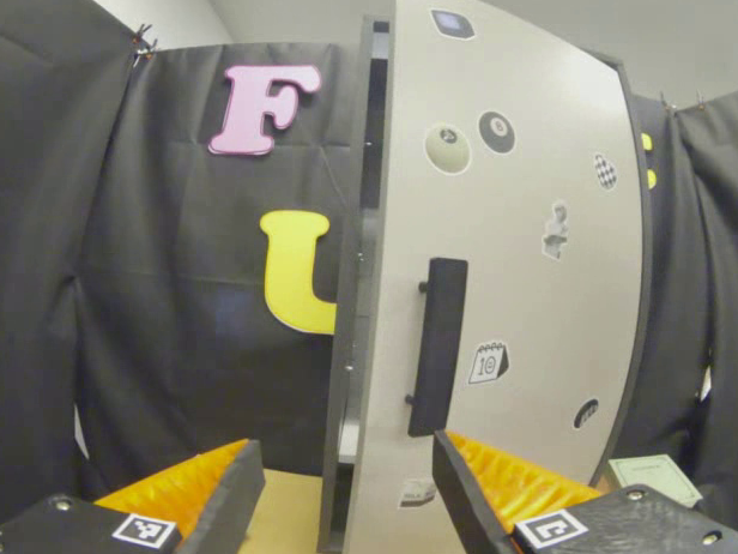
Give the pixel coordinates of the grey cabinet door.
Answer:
(530, 293)

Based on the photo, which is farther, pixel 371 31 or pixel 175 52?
pixel 175 52

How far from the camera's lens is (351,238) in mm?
197

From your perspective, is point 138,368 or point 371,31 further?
point 138,368

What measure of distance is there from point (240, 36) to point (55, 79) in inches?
43.30

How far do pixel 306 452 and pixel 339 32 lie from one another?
1.402 m

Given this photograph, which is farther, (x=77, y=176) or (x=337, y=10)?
(x=337, y=10)

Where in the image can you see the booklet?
(653,475)

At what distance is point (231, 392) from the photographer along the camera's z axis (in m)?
0.409

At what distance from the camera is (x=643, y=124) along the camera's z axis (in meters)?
0.416

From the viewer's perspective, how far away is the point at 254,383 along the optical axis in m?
0.409

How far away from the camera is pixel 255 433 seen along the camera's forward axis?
411mm

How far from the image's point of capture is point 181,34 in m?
0.737

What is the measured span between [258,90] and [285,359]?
38.1cm

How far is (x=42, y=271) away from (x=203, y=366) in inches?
9.44

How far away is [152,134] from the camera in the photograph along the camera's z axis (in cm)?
41.9

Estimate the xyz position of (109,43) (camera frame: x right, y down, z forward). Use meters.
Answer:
(-0.387, -0.392, 0.370)

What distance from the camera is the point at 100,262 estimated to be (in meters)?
0.403

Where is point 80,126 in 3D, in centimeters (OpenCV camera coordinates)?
(-37.9, -21.9, 36.0)
